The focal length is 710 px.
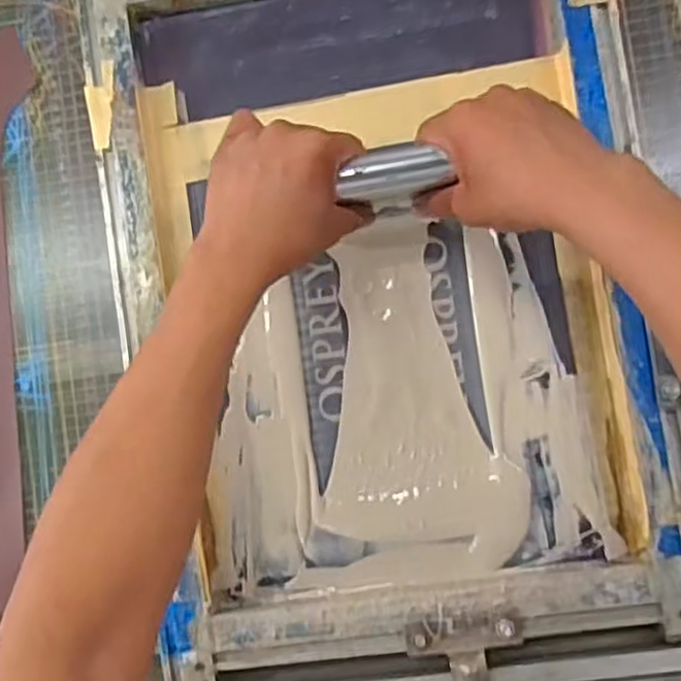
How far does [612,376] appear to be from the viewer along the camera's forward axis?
524mm

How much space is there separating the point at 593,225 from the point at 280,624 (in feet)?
1.112

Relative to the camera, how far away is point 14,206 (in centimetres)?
54.8

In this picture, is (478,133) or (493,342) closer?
(478,133)

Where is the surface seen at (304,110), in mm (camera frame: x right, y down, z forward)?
(-27, -171, 531)

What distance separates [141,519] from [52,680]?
0.247ft

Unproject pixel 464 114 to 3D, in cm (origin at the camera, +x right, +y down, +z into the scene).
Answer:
(6.9, -12.7, 40.5)

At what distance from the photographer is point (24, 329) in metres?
0.544

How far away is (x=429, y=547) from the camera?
515 mm

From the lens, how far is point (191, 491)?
1.149 ft

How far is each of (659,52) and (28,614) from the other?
55.5 centimetres

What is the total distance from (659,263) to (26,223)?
1.482 ft

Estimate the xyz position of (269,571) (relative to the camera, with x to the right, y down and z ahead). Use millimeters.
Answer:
(-53, 173, 523)

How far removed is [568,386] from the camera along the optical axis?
526 mm

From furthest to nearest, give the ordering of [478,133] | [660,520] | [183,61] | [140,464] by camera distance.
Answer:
1. [183,61]
2. [660,520]
3. [478,133]
4. [140,464]

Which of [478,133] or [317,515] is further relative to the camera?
[317,515]

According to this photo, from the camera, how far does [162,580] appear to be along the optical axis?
1.082 ft

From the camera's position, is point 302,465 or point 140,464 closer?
point 140,464

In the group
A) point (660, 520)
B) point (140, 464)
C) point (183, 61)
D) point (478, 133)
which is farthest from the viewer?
point (183, 61)

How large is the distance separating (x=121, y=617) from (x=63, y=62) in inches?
17.27

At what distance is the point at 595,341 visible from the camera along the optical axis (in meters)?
0.527

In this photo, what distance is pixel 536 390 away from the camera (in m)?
0.525

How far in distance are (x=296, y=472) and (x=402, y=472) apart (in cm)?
7.9
